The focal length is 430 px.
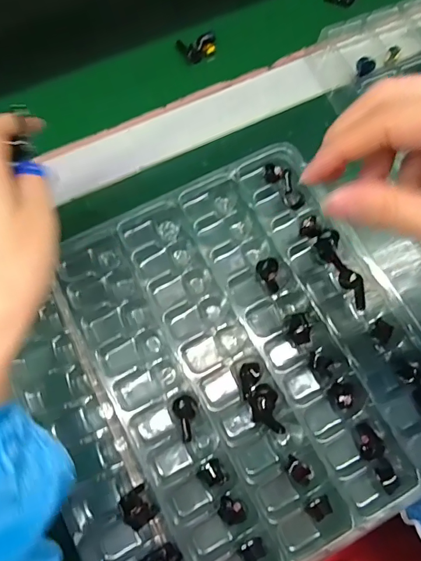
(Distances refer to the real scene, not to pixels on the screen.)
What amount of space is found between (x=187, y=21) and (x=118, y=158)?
2.266 ft

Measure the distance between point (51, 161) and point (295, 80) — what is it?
0.733ft

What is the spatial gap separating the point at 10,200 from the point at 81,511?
184mm

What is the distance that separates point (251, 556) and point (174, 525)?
49mm

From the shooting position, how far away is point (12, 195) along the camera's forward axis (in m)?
0.216

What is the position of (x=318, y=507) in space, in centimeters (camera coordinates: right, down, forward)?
(6.5, 13.7, 26.0)

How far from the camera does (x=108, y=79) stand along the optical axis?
0.652 m

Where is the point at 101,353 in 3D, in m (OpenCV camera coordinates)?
(-0.071, 0.048, 0.281)

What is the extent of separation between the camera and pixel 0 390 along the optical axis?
19.9cm

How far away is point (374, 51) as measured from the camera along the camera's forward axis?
0.366 meters

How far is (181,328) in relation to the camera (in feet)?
0.974

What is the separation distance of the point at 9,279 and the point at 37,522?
4.42 inches

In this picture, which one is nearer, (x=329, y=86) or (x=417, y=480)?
(x=417, y=480)

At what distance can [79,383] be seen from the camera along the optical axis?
0.961ft

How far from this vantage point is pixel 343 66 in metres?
0.361

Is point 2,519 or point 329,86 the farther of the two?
point 329,86

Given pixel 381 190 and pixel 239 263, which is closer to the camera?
pixel 381 190

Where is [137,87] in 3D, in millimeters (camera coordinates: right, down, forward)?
(-113, -297, 661)

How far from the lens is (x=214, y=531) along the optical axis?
0.267 m

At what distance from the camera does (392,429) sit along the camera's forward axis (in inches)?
10.62

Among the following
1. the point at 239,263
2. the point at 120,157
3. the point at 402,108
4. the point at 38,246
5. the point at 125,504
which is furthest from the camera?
the point at 120,157

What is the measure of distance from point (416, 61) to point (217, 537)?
1.342 feet

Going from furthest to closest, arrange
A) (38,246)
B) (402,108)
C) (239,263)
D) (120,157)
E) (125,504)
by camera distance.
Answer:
(120,157)
(239,263)
(125,504)
(38,246)
(402,108)
